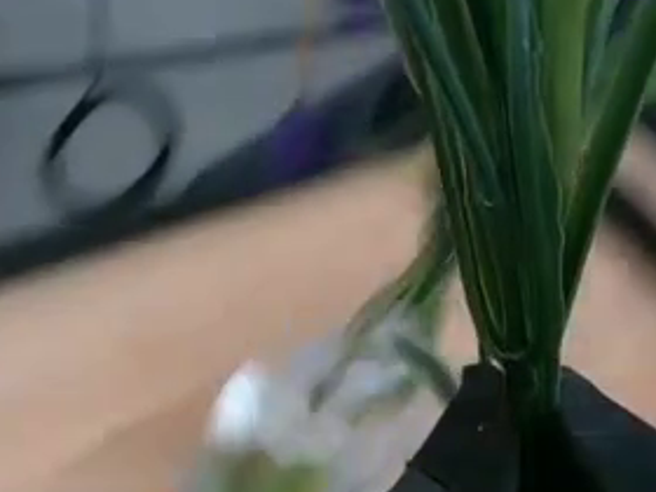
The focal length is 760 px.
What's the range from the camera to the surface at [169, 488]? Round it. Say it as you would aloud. forty-one centimetres
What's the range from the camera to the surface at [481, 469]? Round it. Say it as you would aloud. seven centimetres
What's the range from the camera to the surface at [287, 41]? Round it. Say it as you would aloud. two hundred thirty-seven centimetres
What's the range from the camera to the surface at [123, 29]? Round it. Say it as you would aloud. two hundred fifteen centimetres
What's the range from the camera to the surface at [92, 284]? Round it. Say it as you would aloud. forty-nine centimetres
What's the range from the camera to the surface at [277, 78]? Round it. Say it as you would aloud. two hundred twenty-one centimetres
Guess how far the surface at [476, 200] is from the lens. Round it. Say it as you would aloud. nine centimetres
